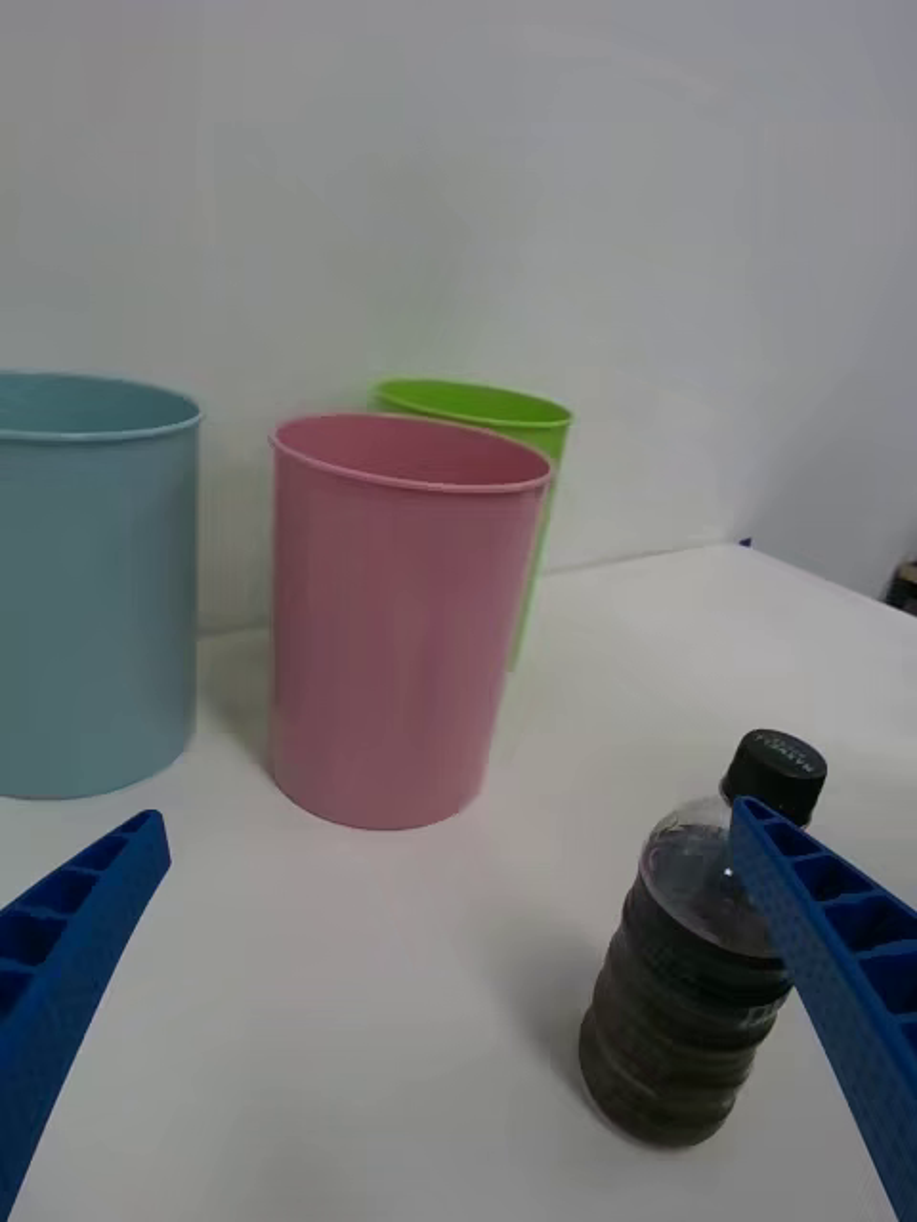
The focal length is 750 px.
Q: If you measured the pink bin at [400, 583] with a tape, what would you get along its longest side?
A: ~0.266 metres
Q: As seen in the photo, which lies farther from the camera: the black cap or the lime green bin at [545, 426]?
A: the lime green bin
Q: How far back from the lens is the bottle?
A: ~0.275 metres
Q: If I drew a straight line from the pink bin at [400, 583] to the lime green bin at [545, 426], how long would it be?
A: ~0.229 metres
